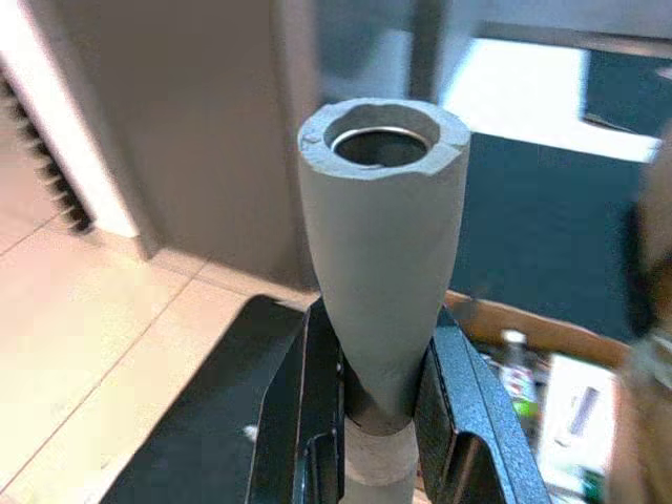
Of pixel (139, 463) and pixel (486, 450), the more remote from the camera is pixel (139, 463).
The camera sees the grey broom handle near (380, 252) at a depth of 0.061m.
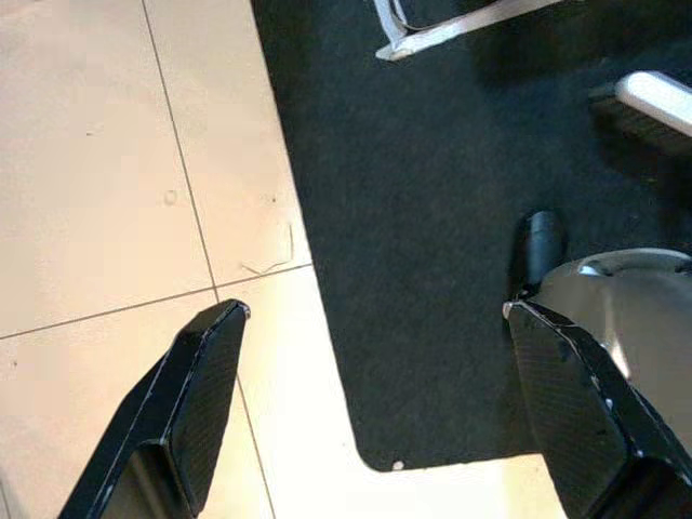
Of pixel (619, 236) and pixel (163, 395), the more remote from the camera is pixel (619, 236).
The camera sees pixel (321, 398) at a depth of 0.732m.
